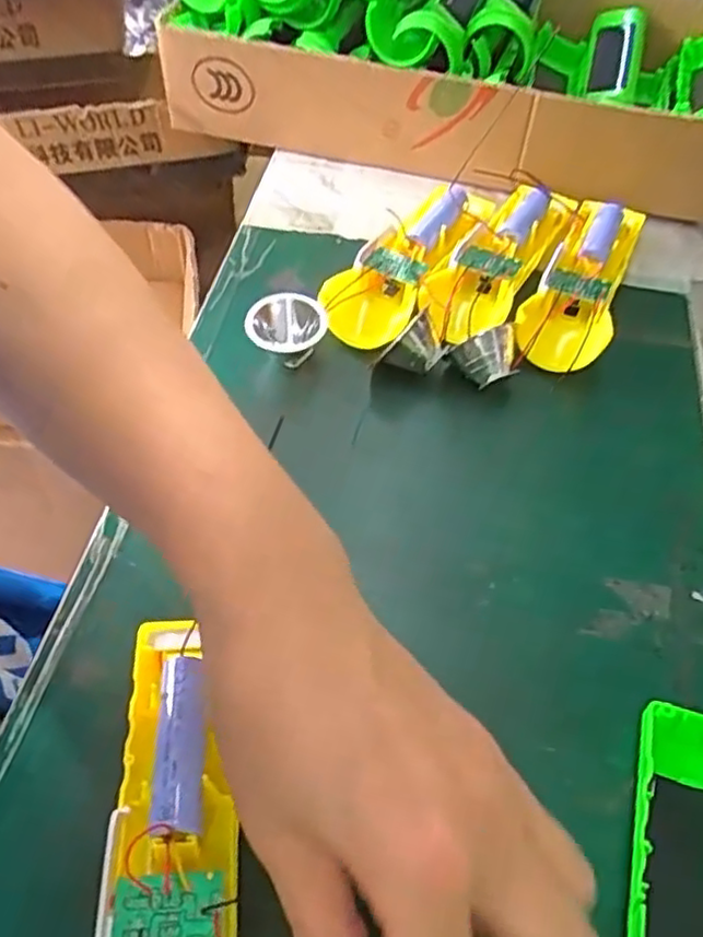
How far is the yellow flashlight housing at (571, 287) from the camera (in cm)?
43.5
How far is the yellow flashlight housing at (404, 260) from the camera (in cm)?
44.2
